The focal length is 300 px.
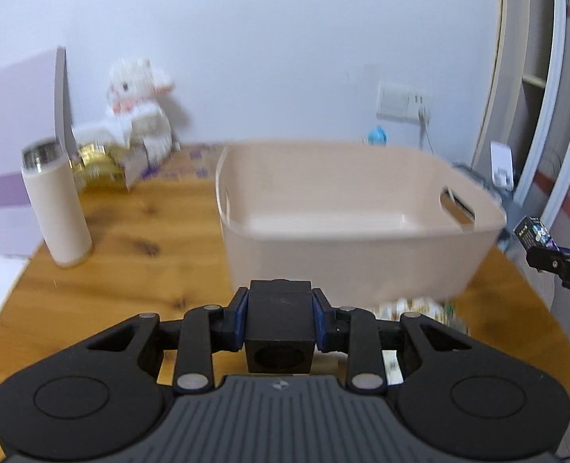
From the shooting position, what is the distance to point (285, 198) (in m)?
0.41

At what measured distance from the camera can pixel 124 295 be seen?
288 mm

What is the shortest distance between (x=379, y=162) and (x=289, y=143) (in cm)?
13.2

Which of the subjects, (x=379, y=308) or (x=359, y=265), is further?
(x=379, y=308)

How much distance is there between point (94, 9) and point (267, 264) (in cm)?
70.9

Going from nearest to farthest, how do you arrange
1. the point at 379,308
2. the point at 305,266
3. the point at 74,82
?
the point at 305,266 → the point at 379,308 → the point at 74,82

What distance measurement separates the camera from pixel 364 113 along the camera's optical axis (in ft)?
2.28

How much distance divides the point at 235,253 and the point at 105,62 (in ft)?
2.07

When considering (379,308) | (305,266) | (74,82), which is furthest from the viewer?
(74,82)

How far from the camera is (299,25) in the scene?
21.60 inches

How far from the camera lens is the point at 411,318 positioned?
0.312 feet

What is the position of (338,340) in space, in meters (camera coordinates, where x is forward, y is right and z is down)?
(0.101, 0.019, 0.039)

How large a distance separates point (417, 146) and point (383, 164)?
46.5 centimetres

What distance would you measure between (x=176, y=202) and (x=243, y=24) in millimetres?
421

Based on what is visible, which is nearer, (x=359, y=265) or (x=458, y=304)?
(x=359, y=265)

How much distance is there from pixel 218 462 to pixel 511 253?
2.246 ft

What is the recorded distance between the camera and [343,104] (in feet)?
2.22

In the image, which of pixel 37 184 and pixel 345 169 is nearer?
pixel 37 184

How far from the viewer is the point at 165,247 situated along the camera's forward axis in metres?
0.36

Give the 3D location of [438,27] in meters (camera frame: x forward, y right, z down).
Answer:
(0.565, 0.407, -0.529)

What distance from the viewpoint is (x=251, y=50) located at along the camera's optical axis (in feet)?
1.87

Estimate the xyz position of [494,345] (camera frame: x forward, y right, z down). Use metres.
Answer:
(0.255, 0.235, 0.129)

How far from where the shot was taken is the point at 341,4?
525 millimetres
